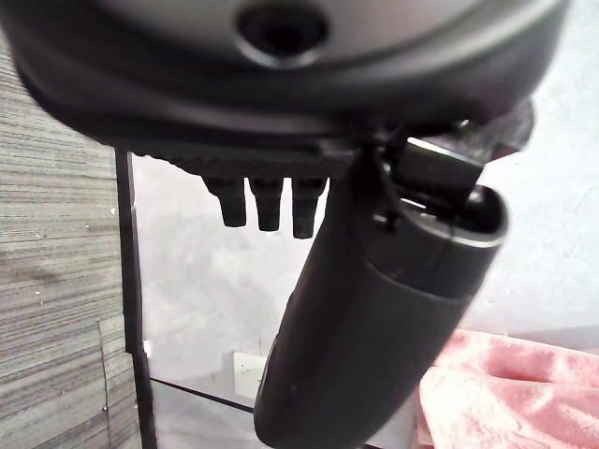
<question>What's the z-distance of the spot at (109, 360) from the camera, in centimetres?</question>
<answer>From the lens, the spot at (109, 360) is about 68.1 cm away.</answer>
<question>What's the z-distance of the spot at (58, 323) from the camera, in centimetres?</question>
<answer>The estimated depth of the spot at (58, 323) from the camera is 58.8 cm.</answer>
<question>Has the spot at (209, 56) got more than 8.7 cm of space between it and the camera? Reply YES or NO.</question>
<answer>NO</answer>
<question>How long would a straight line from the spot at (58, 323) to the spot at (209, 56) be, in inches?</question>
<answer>From the spot at (58, 323) to the spot at (209, 56) it is 30.0 in.</answer>
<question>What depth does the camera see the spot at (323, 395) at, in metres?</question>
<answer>The camera sees the spot at (323, 395) at a depth of 0.069 m.</answer>
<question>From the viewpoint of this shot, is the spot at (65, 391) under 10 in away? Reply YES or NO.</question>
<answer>NO</answer>
